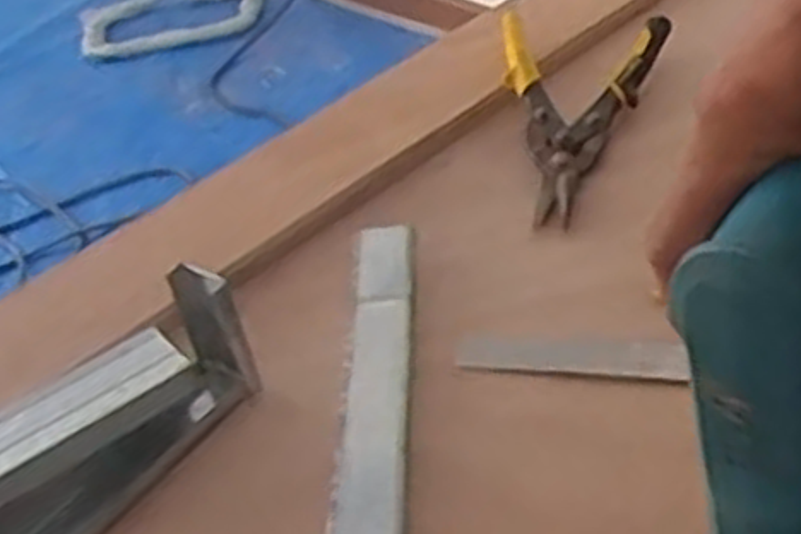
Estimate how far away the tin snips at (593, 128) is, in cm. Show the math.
Edge pixels: (666, 16), (536, 229)
Physical span ≈ 18.3 cm
Apparent span = √((666 − 536)² + (229 − 16)²) = 250 px
Focal length ≈ 1160 px
Depth = focal length × physical span ÷ apparent span = 1160 × 18.3 ÷ 250 = 84.9 cm
